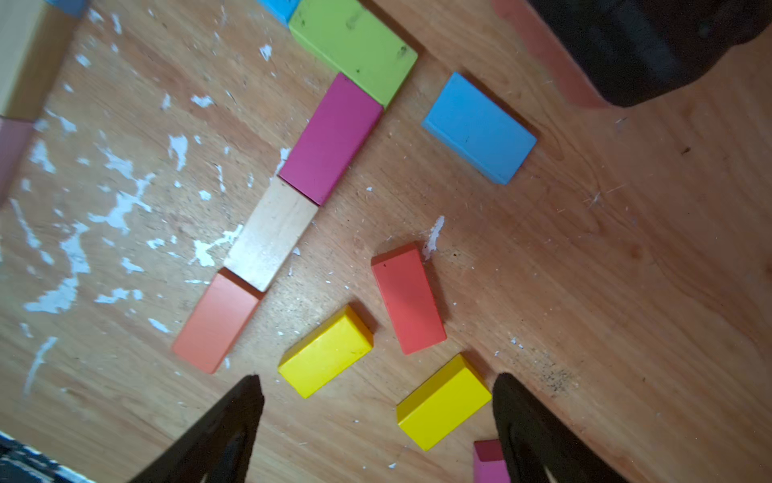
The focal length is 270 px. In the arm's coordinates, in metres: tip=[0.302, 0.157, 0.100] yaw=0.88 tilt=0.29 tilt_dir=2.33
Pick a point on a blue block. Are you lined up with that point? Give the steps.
Blue block: pixel (467, 121)
Going straight down, the gripper lands at: (375, 292)
Gap right in the picture ≈ 0.051 m
Gap up in the picture ≈ 0.099 m
Picture right, in the arm's axes = (cos(yaw), sin(yaw)) = (cos(0.88), sin(0.88)) = (0.637, 0.771)
Picture up, in the arm's axes = (-sin(yaw), cos(yaw)) = (-0.771, 0.637)
Move = gap right × picture right + gap up × picture up = 0.051 × (0.637, 0.771) + 0.099 × (-0.771, 0.637) = (-0.044, 0.102) m
New position = tip + move = (0.302, 0.157) + (-0.044, 0.102) = (0.258, 0.259) m
Distance to move = √((-0.044)² + 0.102²) = 0.111 m
Lined up (within 0.02 m)? 0.111 ≥ 0.02, so no
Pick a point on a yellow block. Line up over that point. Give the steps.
Yellow block: pixel (448, 398)
Going straight down, the gripper lands at: (375, 292)
Gap right in the picture ≈ 0.050 m
Gap up in the picture ≈ -0.065 m
Picture right, in the arm's axes = (cos(yaw), sin(yaw)) = (cos(0.88), sin(0.88)) = (0.637, 0.771)
Picture up, in the arm's axes = (-sin(yaw), cos(yaw)) = (-0.771, 0.637)
Move = gap right × picture right + gap up × picture up = 0.050 × (0.637, 0.771) + (-0.065) × (-0.771, 0.637) = (0.082, -0.003) m
New position = tip + move = (0.302, 0.157) + (0.082, -0.003) = (0.384, 0.154) m
Distance to move = √(0.082² + (-0.003)²) = 0.082 m
Already lined up (within 0.02 m)? 0.082 ≥ 0.02, so no
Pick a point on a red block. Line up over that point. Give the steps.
Red block: pixel (398, 269)
Going straight down, the gripper lands at: (375, 292)
Gap right in the picture ≈ 0.013 m
Gap up in the picture ≈ 0.020 m
Picture right, in the arm's axes = (cos(yaw), sin(yaw)) = (cos(0.88), sin(0.88)) = (0.637, 0.771)
Picture up, in the arm's axes = (-sin(yaw), cos(yaw)) = (-0.771, 0.637)
Move = gap right × picture right + gap up × picture up = 0.013 × (0.637, 0.771) + 0.020 × (-0.771, 0.637) = (-0.007, 0.023) m
New position = tip + move = (0.302, 0.157) + (-0.007, 0.023) = (0.295, 0.180) m
Distance to move = √((-0.007)² + 0.023²) = 0.024 m
Already lined up (within 0.02 m)? 0.024 ≥ 0.02, so no
